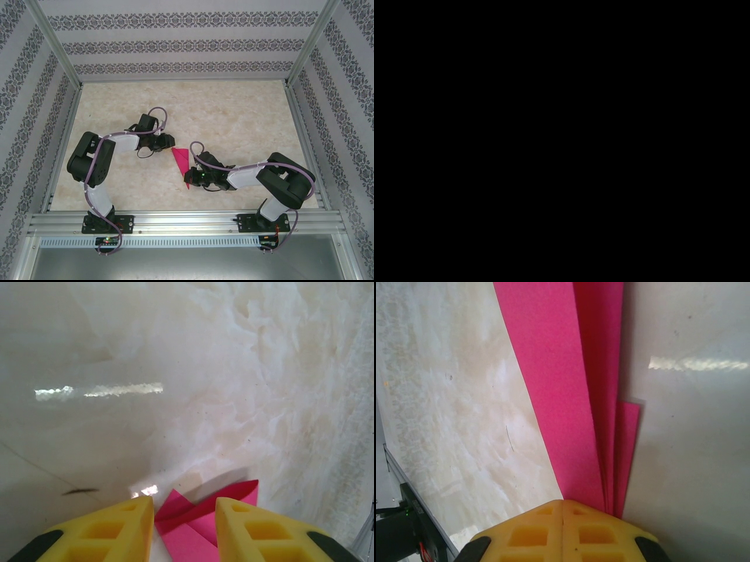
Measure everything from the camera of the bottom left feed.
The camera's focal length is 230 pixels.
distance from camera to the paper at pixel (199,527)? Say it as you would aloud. Five inches.
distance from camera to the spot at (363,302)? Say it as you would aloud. Ten inches.
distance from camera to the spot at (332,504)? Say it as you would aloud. Twelve inches.
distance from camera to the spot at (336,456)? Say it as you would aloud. Eleven inches.
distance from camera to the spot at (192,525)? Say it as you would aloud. Five inches.
